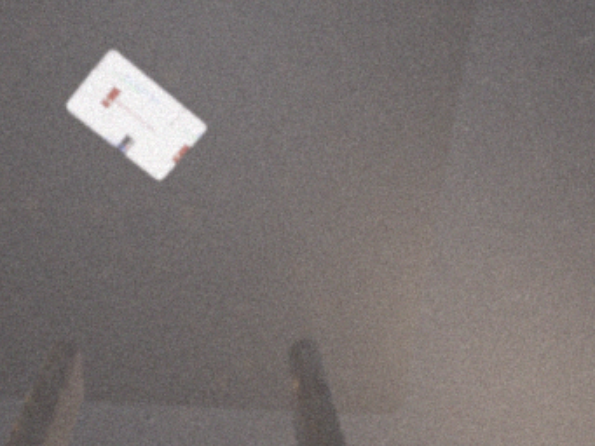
1. Report the depth value at the card @ (135,115). Roughly is fine. Answer in a sentence.
Its depth is about 0.39 m.
2. what is distance of the point at (199,406) to the camera
Roughly is fine. Tell me briefly.
Looks like 0.51 m.
3. How far off is the point at (278,371) from whoever took this picture? Roughly is fine. Answer in a sentence.
The point at (278,371) sits about 0.50 m away.
